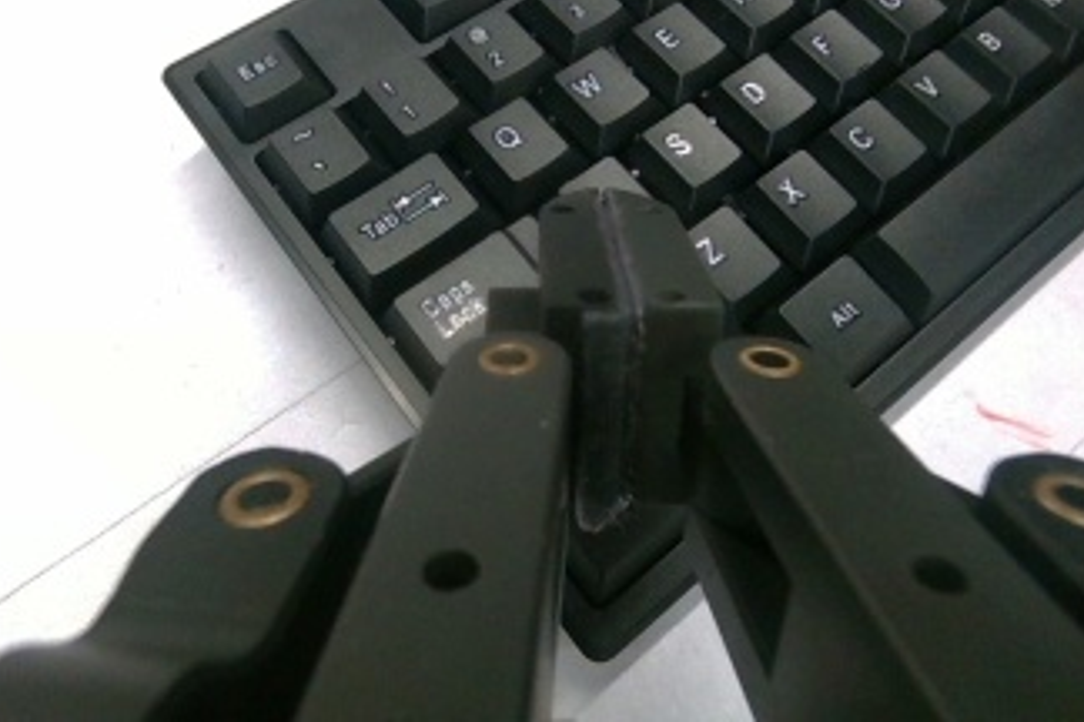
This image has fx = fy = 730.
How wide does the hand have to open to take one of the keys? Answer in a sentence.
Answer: One of the keys is approximately 17 millimetres in width.
